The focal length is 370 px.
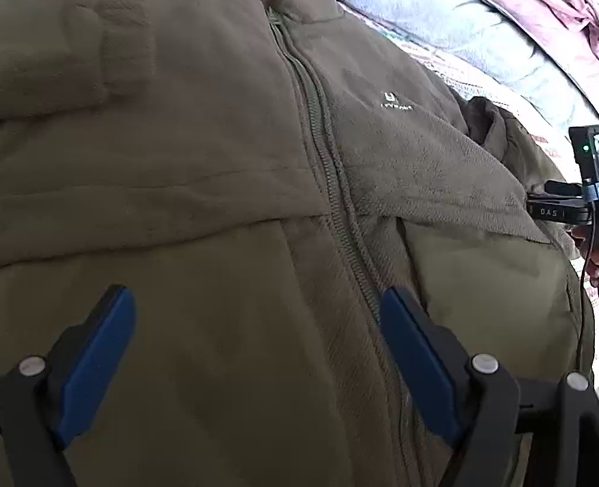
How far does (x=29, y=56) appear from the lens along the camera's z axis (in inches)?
6.47

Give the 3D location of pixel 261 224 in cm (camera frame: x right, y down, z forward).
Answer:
(-2.3, -1.2, 22.2)

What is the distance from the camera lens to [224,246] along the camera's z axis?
203 mm

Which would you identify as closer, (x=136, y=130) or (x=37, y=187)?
(x=37, y=187)

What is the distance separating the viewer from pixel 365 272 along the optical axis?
238 millimetres

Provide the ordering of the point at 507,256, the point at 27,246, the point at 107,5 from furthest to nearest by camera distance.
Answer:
the point at 507,256
the point at 107,5
the point at 27,246

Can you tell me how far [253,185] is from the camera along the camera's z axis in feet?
0.755

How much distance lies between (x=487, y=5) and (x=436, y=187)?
1.570 feet

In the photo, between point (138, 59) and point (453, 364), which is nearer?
point (453, 364)

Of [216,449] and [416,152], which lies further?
[416,152]

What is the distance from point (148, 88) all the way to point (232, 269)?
0.144 metres

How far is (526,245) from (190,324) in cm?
29.9

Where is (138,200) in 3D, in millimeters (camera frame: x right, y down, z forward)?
(-89, -23, 189)

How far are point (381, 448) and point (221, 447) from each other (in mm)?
91

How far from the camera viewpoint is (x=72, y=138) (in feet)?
0.606

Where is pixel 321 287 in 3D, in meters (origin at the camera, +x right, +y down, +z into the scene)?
(0.013, 0.026, 0.219)

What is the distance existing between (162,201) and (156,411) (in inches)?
4.50

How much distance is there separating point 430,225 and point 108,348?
251 mm

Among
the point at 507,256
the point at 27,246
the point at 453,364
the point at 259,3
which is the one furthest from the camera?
the point at 259,3

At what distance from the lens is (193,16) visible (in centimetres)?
28.1

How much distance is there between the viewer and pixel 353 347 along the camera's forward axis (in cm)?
20.6

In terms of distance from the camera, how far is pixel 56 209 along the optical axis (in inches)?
6.37

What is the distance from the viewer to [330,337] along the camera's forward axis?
204mm
